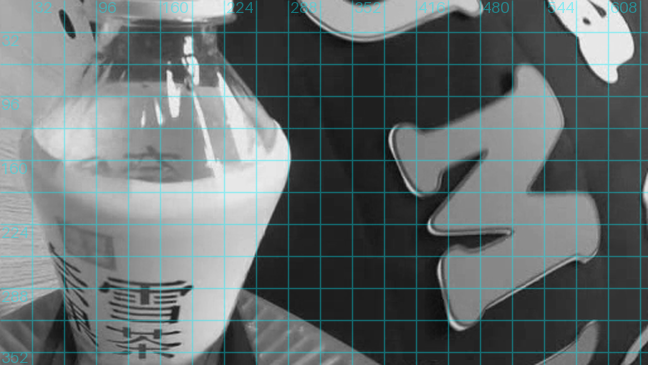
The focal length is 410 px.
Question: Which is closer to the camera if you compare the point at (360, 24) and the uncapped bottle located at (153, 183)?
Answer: uncapped bottle located at (153, 183)

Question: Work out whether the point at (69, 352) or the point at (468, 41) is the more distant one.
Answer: point at (468, 41)

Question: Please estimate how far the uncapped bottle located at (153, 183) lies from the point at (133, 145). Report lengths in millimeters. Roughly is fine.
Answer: 9

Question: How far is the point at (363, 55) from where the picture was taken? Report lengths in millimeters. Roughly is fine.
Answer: 591

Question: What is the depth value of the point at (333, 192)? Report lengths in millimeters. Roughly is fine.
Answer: 569

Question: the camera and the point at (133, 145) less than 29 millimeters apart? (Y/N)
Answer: N.

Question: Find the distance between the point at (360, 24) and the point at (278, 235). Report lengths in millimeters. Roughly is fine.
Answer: 382

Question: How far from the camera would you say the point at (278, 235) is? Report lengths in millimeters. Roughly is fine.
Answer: 560

